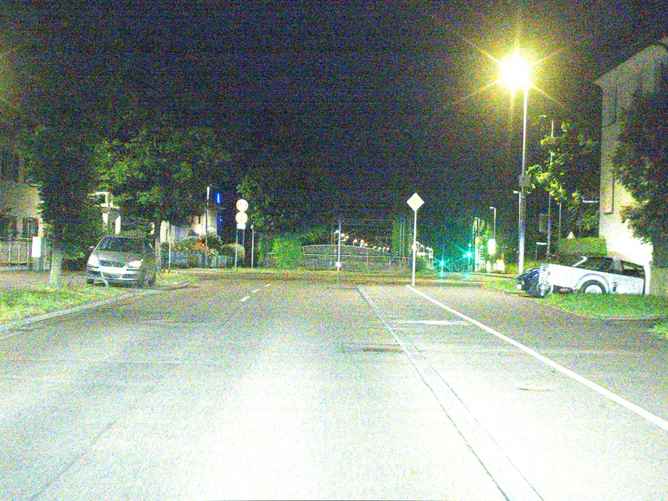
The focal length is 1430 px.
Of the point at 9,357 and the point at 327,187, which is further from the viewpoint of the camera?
the point at 327,187

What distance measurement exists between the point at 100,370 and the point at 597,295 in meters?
19.6

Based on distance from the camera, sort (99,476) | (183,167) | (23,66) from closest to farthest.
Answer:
(99,476)
(23,66)
(183,167)

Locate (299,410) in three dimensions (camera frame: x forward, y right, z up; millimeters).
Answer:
(12703, -303, -1411)

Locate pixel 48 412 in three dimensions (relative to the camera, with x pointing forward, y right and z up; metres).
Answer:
(12.13, -2.43, -1.36)

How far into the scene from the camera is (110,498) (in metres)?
8.40

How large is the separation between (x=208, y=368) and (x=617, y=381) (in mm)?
4534

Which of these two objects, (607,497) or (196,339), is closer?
(607,497)

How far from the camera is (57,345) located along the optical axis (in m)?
18.7

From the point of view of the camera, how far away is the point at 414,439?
36.2ft

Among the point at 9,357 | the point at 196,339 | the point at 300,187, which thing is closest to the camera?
the point at 9,357

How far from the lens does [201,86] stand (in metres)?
56.7

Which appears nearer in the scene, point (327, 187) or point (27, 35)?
point (27, 35)

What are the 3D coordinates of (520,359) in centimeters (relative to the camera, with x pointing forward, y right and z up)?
(1818, 237, -137)

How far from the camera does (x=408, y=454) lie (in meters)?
10.2

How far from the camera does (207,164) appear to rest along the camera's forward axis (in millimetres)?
48766

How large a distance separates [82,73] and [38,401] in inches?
655

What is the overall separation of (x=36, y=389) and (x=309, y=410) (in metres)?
2.87

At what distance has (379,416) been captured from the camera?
12.5 m

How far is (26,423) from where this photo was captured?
11.4 metres

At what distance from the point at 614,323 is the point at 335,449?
1627 centimetres

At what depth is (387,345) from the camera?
2071cm

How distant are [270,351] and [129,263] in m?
21.8
